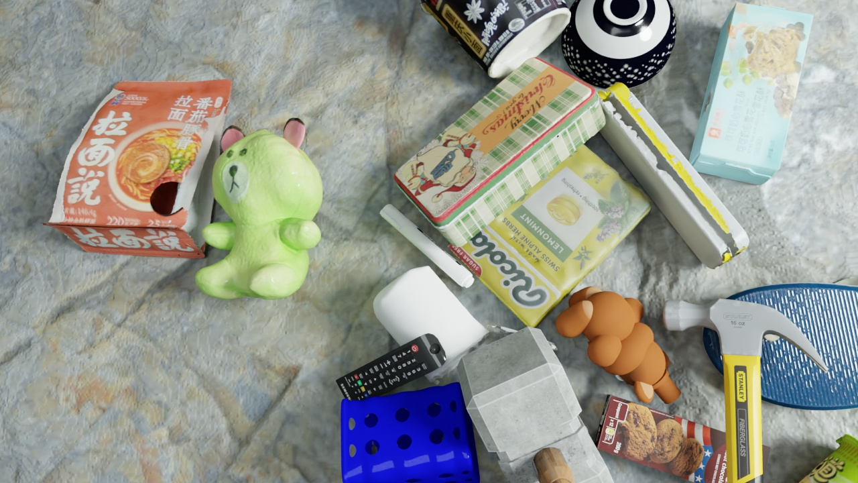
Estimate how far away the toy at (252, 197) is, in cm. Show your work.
Edges: (290, 119), (263, 298)
Actual size ≈ 19.5 cm
Apparent size = √((290 − 263)² + (298 − 119)²) = 181 px
Focal length ≈ 620 px
Depth = focal length × actual size ÷ apparent size = 620 × 19.5 ÷ 181 = 66.8 cm
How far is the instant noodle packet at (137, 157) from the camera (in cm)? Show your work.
Edges: (54, 201), (213, 201)
Actual size ≈ 18.8 cm
Apparent size = 213 − 54 = 159 px
Depth = focal length × actual size ÷ apparent size = 620 × 18.8 ÷ 159 = 73.3 cm
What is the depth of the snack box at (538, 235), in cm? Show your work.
Edges: (490, 290), (614, 169)
Actual size ≈ 17.7 cm
Apparent size = √((614 − 490)² + (290 − 169)²) = 173 px
Depth = focal length × actual size ÷ apparent size = 620 × 17.7 ÷ 173 = 63.4 cm
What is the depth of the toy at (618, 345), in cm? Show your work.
Edges: (569, 301), (680, 393)
Actual size ≈ 13.8 cm
Apparent size = √((680 − 569)² + (393 − 301)²) = 144 px
Depth = focal length × actual size ÷ apparent size = 620 × 13.8 ÷ 144 = 59.4 cm
